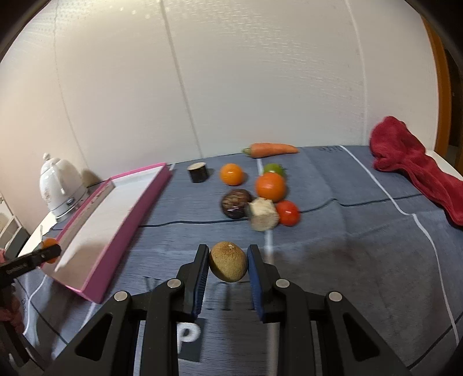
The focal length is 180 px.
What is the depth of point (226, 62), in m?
0.26
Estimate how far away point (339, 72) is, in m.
0.24
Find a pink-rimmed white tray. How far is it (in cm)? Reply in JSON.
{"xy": [94, 240], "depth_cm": 23.8}
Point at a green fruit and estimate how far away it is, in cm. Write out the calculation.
Pixel: (272, 167)
Opposite edges: (264, 166), (285, 172)
Apparent span = sqrt((285 - 264)^2 + (172 - 166)^2) = 22 px
Physical span ≈ 3.1 cm
Distance from the camera = focal length * physical span / apparent span = 180 * 3.1 / 22 = 25.4 cm
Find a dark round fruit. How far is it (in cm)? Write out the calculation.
Pixel: (233, 204)
Opposite edges: (228, 217), (242, 188)
Apparent span = sqrt((242 - 228)^2 + (217 - 188)^2) = 32 px
Physical span ≈ 4.0 cm
Distance from the camera = focal length * physical span / apparent span = 180 * 4.0 / 32 = 22.5 cm
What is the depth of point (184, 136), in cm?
37.0
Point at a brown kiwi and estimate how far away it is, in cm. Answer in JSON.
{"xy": [227, 259], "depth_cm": 10.5}
